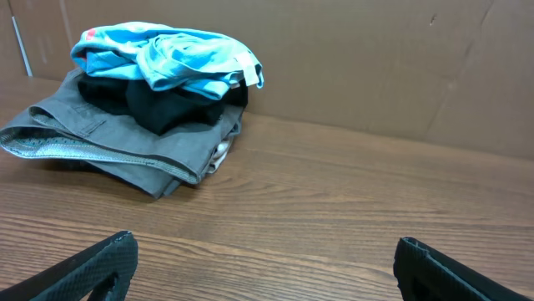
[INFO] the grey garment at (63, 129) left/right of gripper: Left
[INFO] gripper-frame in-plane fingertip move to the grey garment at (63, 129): Left by 0.232 m, down by 0.040 m
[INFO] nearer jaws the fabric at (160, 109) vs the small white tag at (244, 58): The fabric
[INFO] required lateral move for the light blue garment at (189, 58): Left
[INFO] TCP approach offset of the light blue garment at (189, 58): 0.274 m
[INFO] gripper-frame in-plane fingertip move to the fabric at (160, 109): Left by 0.128 m, down by 0.026 m
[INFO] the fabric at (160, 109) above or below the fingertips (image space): Above
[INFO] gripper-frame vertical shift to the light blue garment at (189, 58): Up by 0.028 m
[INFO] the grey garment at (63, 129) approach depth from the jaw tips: 0.213 m
